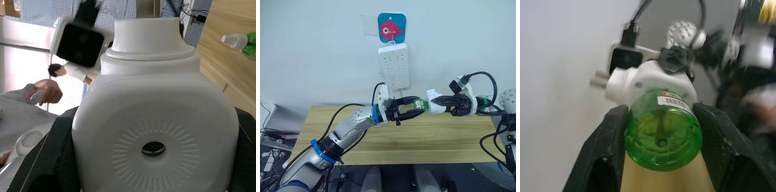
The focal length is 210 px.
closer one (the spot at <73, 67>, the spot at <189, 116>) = spot at <189, 116>
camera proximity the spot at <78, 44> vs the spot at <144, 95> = spot at <144, 95>
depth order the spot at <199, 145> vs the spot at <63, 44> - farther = spot at <63, 44>
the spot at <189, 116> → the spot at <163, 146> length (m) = 0.02
